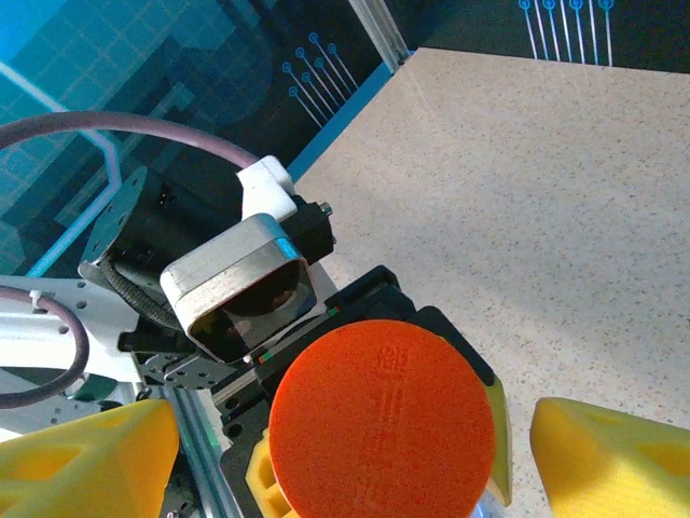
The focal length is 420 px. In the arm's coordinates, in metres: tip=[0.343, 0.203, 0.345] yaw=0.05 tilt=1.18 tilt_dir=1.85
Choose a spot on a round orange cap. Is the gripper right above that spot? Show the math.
Round orange cap: at (383, 426)
Where the gripper would land: (352, 420)
Gap right in the image ≈ 0.008 m
Gap up in the image ≈ -0.003 m
Image right, in the arm's axes = (cos(yaw), sin(yaw)) = (cos(0.05), sin(0.05)) = (0.999, 0.050)
Image up, in the arm's axes = (-sin(yaw), cos(yaw)) = (-0.050, 0.999)
Move = gap right × image right + gap up × image up = 0.008 × (0.999, 0.050) + (-0.003) × (-0.050, 0.999) = (0.008, -0.003) m
Goal = tip + move = (0.343, 0.203) + (0.008, -0.003) = (0.351, 0.200) m
Distance to move = √(0.008² + (-0.003)²) = 0.009 m
Lined up (within 0.02 m)? 0.009 < 0.02, so yes
